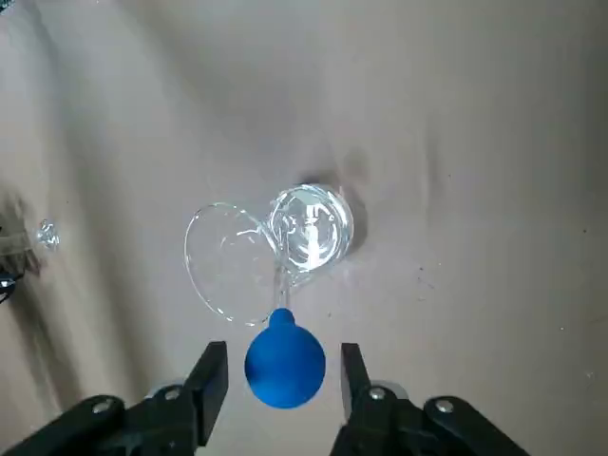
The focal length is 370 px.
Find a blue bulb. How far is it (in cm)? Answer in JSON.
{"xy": [286, 356], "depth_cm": 14.6}
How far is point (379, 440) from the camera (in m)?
0.079
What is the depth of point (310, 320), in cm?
39.0
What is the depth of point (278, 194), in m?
0.369
